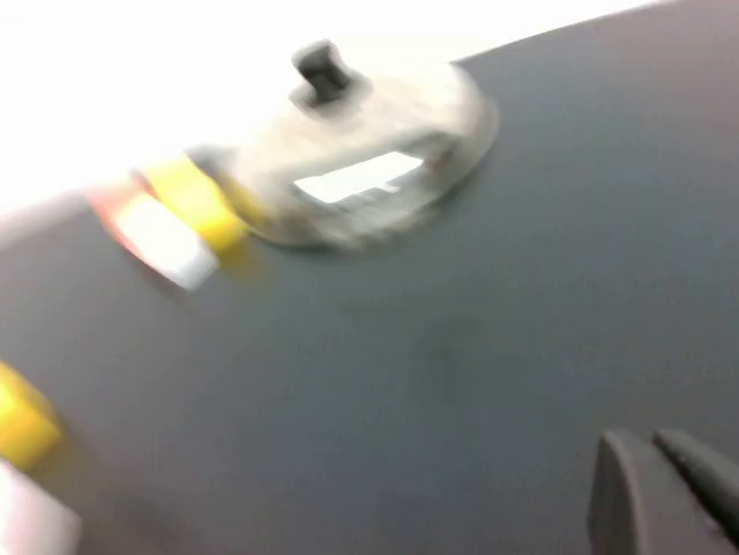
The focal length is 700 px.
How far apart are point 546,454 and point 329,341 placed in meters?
0.137

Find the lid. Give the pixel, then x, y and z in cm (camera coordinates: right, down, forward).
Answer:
(371,152), at (0.2, -8.9, 44.4)

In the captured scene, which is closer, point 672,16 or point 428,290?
point 428,290

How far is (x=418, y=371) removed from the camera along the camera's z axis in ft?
1.113

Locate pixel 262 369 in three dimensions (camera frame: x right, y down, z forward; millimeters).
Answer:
(-57, 42, 380)

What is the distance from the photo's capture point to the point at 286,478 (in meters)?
0.322

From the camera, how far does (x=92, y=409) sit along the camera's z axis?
0.403 meters

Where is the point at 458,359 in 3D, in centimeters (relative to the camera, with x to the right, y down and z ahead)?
(4.4, 3.2, 33.7)

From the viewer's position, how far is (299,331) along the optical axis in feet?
1.288

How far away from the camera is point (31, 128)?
620 mm

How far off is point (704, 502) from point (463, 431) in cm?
21.5

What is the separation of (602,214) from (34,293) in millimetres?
394

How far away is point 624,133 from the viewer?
0.435 meters

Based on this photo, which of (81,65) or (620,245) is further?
(81,65)

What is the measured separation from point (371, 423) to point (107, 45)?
428 mm

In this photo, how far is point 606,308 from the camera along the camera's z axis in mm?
330

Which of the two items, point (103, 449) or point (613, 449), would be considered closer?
point (613, 449)

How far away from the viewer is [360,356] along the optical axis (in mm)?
361
